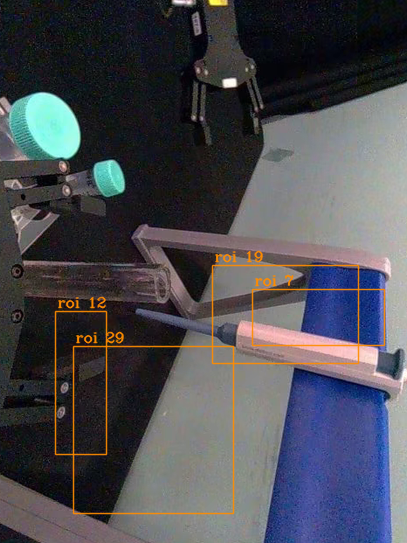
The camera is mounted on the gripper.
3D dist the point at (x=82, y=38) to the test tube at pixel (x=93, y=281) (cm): 33
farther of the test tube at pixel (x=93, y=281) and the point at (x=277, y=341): point at (x=277, y=341)
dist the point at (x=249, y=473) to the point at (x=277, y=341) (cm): 18
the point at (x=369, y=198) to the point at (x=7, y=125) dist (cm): 55
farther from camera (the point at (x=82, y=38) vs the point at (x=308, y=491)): point at (x=82, y=38)
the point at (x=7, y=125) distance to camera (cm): 17
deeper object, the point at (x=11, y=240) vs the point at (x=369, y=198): point at (x=369, y=198)
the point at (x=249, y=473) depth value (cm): 35
